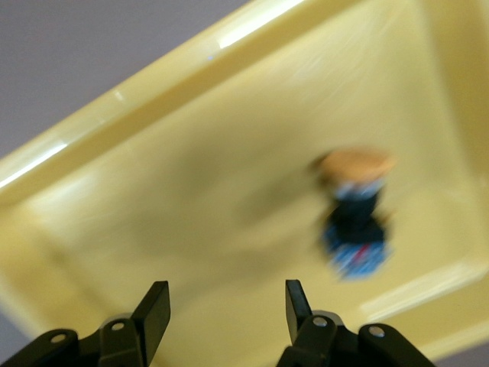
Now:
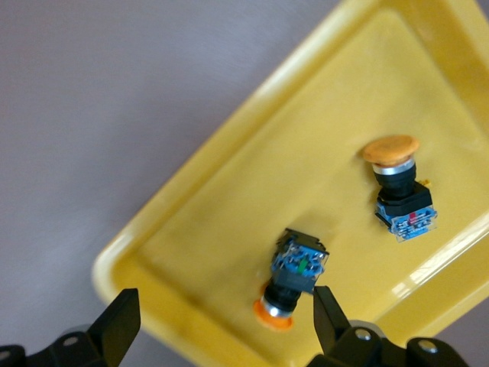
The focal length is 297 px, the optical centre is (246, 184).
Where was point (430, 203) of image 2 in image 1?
[385, 243]
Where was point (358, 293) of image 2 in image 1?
[279, 321]
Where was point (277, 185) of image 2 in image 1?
[210, 170]
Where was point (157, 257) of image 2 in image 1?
[42, 219]
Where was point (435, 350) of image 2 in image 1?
on the gripper
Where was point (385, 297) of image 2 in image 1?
hidden
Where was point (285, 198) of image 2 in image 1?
[216, 189]
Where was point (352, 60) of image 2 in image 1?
[341, 35]
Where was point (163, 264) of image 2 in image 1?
[49, 230]
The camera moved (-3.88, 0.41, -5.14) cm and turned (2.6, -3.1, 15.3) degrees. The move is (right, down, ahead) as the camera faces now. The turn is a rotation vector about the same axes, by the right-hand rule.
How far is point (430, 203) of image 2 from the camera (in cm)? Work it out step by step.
Match in image 1: (385, 243)
Lens distortion: small
Corrected for the turn = (385, 243) rotated by (-2.6, 3.1, -15.3) degrees = (419, 216)
Shift in y = 216 − 203 = 13 px
Pixels from centre = 216 − 184 = 32 px
Depth = (focal length × move down − pixels from centre × move ahead) ÷ shift = (297 × 0.41 − 32 × (-5.14)) ÷ 13 = (121.77 − (-164.48)) ÷ 13 = 286.25 ÷ 13 = 22.0 cm
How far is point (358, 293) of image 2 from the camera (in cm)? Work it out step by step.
Match in image 1: (279, 321)
Lens distortion: small
Corrected for the turn = (279, 321) rotated by (-2.6, 3.1, -15.3) degrees = (334, 323)
Shift in y = 323 − 293 = 30 px
Pixels from centre = 323 − 184 = 139 px
Depth = (focal length × move down − pixels from centre × move ahead) ÷ shift = (297 × 0.41 − 139 × (-5.14)) ÷ 30 = (121.77 − (-714.46)) ÷ 30 = 836.23 ÷ 30 = 27.9 cm
